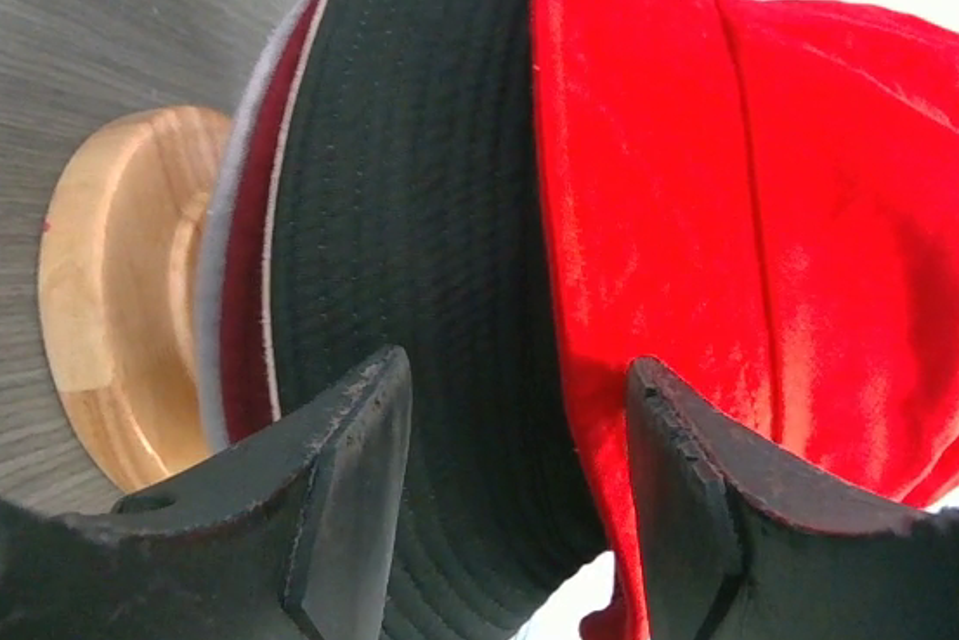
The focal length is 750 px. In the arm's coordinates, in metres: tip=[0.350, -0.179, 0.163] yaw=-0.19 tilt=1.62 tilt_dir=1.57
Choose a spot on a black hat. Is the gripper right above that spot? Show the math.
Black hat: pixel (432, 207)
Going straight down, the gripper lands at: (512, 368)
Offset right in the image ≈ -0.023 m
Offset up in the image ≈ 0.028 m
Image right, in the arm's axes = (cos(yaw), sin(yaw)) = (cos(-0.19), sin(-0.19)) = (0.982, -0.189)
Image up, in the arm's axes = (-sin(yaw), cos(yaw)) = (0.189, 0.982)
Move = offset right × image right + offset up × image up = -0.023 × (0.982, -0.189) + 0.028 × (0.189, 0.982) = (-0.017, 0.032) m
New position = tip + move = (0.350, -0.179) + (-0.017, 0.032) = (0.333, -0.147) m
Length of the move = √((-0.017)² + 0.032²) = 0.036 m
Lined up (within 0.02 m)? 0.036 ≥ 0.02, so no
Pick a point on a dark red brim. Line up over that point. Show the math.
Dark red brim: pixel (245, 293)
Going straight down, the gripper lands at: (512, 368)
Offset right in the image ≈ -0.019 m
Offset up in the image ≈ 0.016 m
Image right, in the arm's axes = (cos(yaw), sin(yaw)) = (cos(-0.19), sin(-0.19)) = (0.982, -0.189)
Image up, in the arm's axes = (-sin(yaw), cos(yaw)) = (0.189, 0.982)
Move = offset right × image right + offset up × image up = -0.019 × (0.982, -0.189) + 0.016 × (0.189, 0.982) = (-0.016, 0.019) m
New position = tip + move = (0.350, -0.179) + (-0.016, 0.019) = (0.334, -0.160) m
Length of the move = √((-0.016)² + 0.019²) = 0.025 m
Lined up before moving (within 0.02 m)? 0.025 ≥ 0.02, so no
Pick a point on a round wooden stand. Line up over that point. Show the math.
Round wooden stand: pixel (122, 311)
Going straight down, the gripper lands at: (512, 368)
Offset right in the image ≈ 0.012 m, ignoring height (the point only appears left of the landing spot because of the viewpoint)
Offset up in the image ≈ 0.064 m
Image right, in the arm's axes = (cos(yaw), sin(yaw)) = (cos(-0.19), sin(-0.19)) = (0.982, -0.189)
Image up, in the arm's axes = (-sin(yaw), cos(yaw)) = (0.189, 0.982)
Move = offset right × image right + offset up × image up = 0.012 × (0.982, -0.189) + 0.064 × (0.189, 0.982) = (0.024, 0.061) m
New position = tip + move = (0.350, -0.179) + (0.024, 0.061) = (0.374, -0.118) m
Length of the move = √(0.024² + 0.061²) = 0.066 m
Lined up before moving (within 0.02 m)? 0.066 ≥ 0.02, so no
